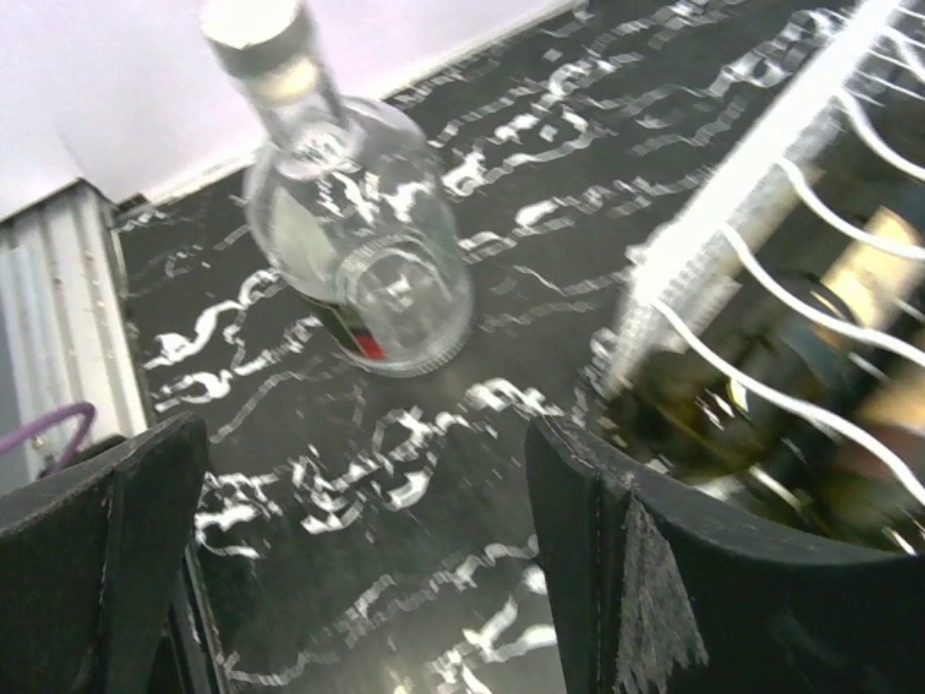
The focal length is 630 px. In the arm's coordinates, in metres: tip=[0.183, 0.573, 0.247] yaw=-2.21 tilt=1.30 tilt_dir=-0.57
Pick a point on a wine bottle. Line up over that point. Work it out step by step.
Wine bottle: at (698, 422)
Where the gripper would land: (473, 543)
Error right in the picture ≈ 0.112 m
Error up in the picture ≈ 0.040 m
Picture right, in the arm's axes = (cos(yaw), sin(yaw)) = (cos(-2.21), sin(-2.21)) = (-0.597, -0.803)
Picture up, in the arm's axes = (-sin(yaw), cos(yaw)) = (0.803, -0.597)
Move = error right × picture right + error up × picture up = 0.112 × (-0.597, -0.803) + 0.040 × (0.803, -0.597) = (-0.035, -0.114) m
Target = tip + move = (0.183, 0.573) + (-0.035, -0.114) = (0.148, 0.459) m
Length of the move = √((-0.035)² + (-0.114)²) = 0.119 m
Lined up to begin with (within 0.02 m)? 0.119 ≥ 0.02, so no
